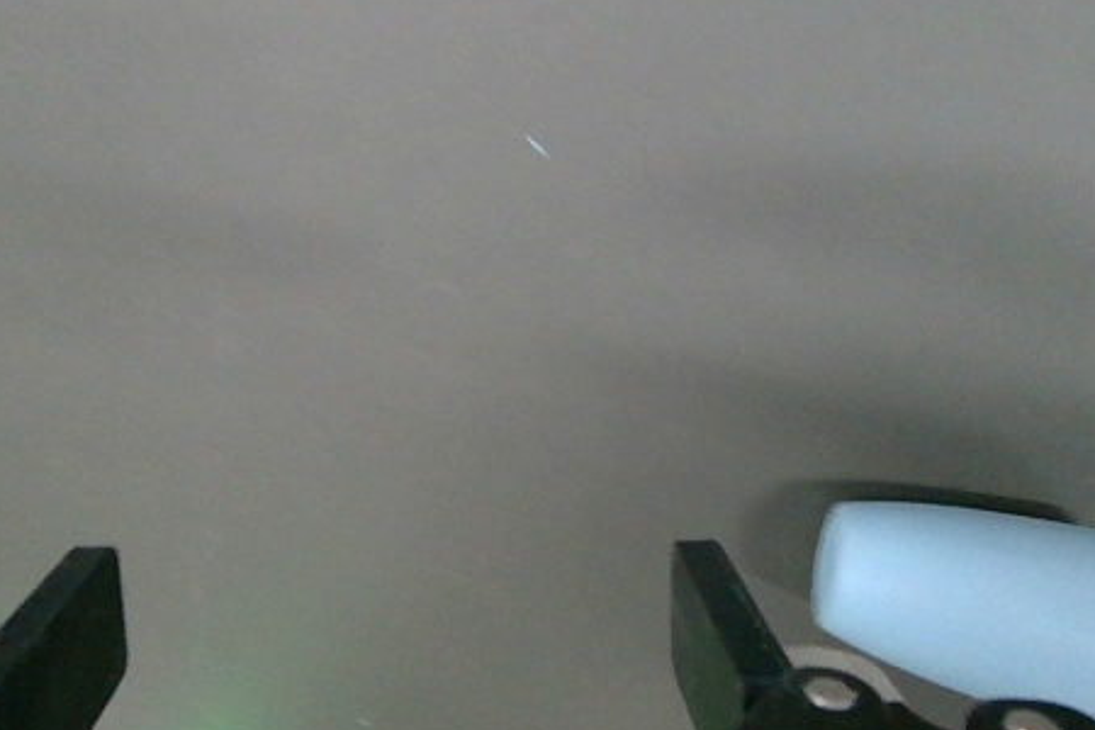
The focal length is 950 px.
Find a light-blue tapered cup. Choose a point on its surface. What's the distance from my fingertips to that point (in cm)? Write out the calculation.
Where the fingertips would meet: pixel (401, 605), depth: about 16.4 cm
Light-blue tapered cup: pixel (996, 604), depth: about 34.8 cm
Ahead = object depth - fingertip depth = 34.8 - 16.4 = 18.4 cm
Right of the fingertips: about 21.0 cm
Down from the fingertips: about 7.0 cm
Distance = sqrt(ahead^2 + right^2 + down^2) = sqrt(18.4^2 + 21.0^2 + 7.0^2) = 28.8 cm
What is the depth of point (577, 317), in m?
0.413
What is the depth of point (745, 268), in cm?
38.8
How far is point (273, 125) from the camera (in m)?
0.417
